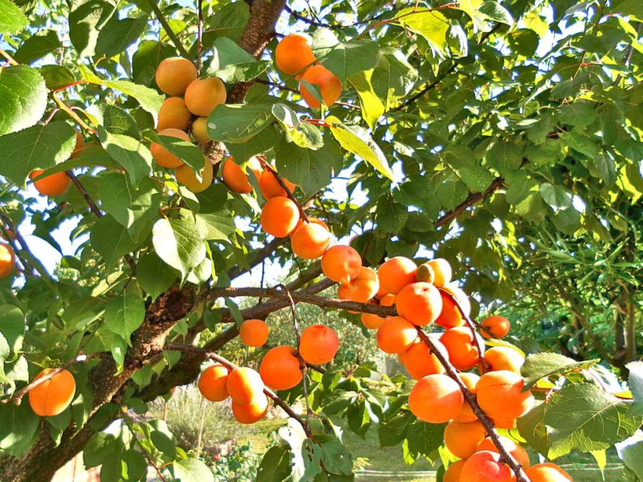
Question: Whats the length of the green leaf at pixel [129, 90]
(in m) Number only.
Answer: 0.074

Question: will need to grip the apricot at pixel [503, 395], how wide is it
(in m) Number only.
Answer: 0.045

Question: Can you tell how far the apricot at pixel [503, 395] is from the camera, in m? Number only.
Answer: 0.651

